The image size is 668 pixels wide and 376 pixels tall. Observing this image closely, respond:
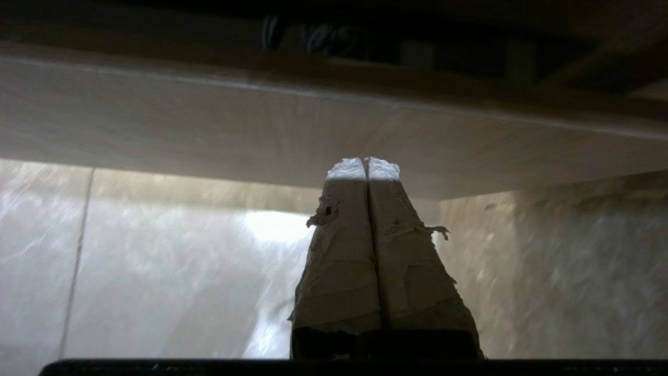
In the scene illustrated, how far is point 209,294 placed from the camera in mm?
530

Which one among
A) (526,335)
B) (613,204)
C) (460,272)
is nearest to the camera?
(613,204)

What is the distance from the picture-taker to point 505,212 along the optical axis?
387mm

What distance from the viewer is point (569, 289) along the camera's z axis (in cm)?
27.8

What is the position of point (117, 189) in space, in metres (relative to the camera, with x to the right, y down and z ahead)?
(-0.351, 0.000, 0.536)

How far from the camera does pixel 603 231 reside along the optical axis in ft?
0.807

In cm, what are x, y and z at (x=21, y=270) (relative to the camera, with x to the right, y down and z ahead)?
(-48.1, 12.5, 50.9)

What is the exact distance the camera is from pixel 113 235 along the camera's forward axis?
527 millimetres

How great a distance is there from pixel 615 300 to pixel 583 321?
38 mm

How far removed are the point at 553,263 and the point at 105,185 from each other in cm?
61.4

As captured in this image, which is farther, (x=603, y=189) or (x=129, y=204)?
(x=129, y=204)

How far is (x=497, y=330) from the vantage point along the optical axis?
37.8 cm

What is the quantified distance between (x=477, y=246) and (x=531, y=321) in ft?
0.420

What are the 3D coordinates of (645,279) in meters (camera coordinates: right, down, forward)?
(0.196, 0.057, 0.212)

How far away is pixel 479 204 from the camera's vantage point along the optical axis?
449mm

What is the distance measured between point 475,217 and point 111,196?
1.814 ft

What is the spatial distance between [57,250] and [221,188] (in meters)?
0.265

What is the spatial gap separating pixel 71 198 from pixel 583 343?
675 mm

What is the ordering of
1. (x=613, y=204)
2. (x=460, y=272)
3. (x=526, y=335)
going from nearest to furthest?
(x=613, y=204)
(x=526, y=335)
(x=460, y=272)

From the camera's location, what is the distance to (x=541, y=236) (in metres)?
0.321

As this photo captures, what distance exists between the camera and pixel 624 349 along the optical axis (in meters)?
0.224

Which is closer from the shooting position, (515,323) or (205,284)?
(515,323)
